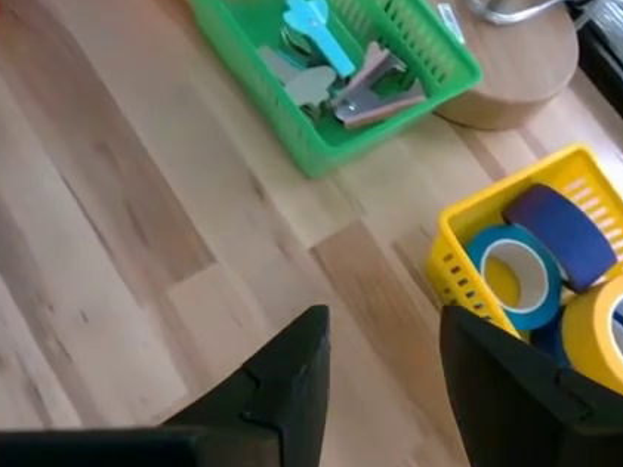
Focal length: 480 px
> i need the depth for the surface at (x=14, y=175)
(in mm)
approximately 251 mm
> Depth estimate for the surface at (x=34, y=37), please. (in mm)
approximately 280 mm
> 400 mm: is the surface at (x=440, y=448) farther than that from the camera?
no
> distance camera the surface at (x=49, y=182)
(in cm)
approximately 25.3 cm
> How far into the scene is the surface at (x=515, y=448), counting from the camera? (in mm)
approximately 68 mm
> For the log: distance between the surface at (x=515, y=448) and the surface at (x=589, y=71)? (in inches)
approximately 14.9 in
